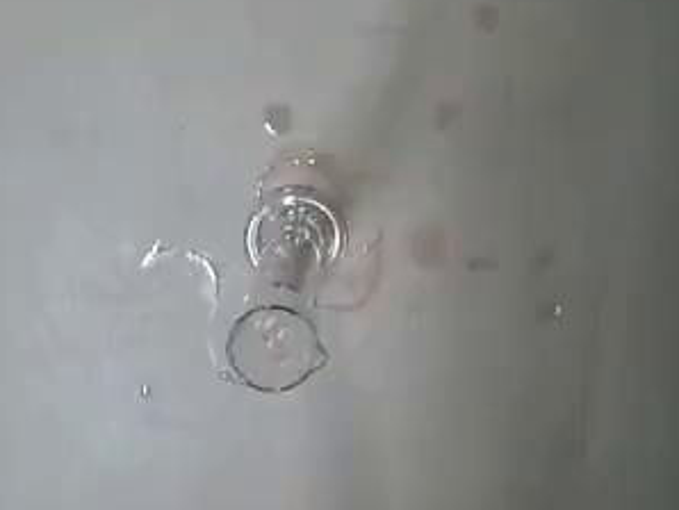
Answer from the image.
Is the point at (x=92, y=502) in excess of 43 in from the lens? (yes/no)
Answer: no
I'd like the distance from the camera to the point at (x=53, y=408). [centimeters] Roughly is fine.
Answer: 54 cm
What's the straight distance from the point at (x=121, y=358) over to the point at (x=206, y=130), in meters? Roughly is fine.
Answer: 0.15 m
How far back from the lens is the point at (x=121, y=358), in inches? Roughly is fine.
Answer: 21 in
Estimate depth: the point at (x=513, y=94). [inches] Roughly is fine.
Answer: 20 in
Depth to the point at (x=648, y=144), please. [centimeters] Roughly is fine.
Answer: 52 cm
